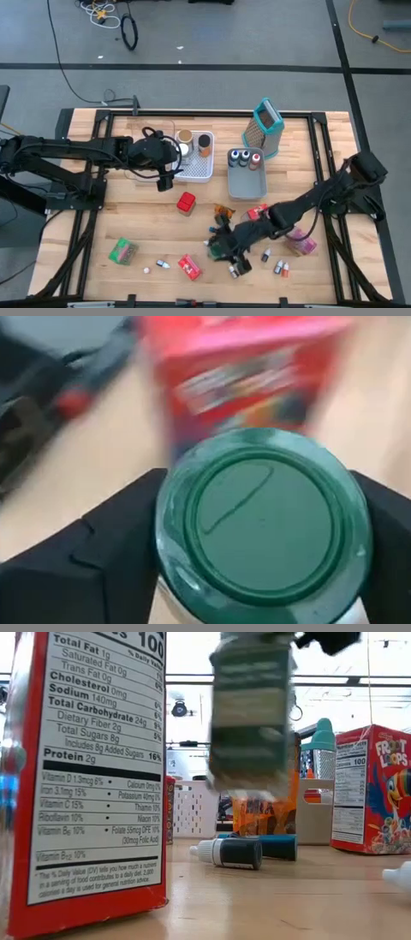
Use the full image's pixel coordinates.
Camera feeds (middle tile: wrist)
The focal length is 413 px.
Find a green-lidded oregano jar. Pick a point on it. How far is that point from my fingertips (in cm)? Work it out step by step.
Where the fingertips would meet: at (261, 484), depth: about 10.9 cm
Green-lidded oregano jar: at (262, 516), depth: about 8.3 cm
Forward = object depth - fingertip depth = 8.3 - 10.9 = -2.6 cm
Right of the fingertips: about -0.2 cm
Down from the fingertips: about 0.2 cm
Straight-line distance = sqrt(forward^2 + right^2 + down^2) = sqrt((-2.6)^2 + (-0.2)^2 + 0.2^2) = 2.6 cm
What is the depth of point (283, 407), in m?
0.187
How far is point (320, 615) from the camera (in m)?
0.075
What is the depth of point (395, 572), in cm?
7.5
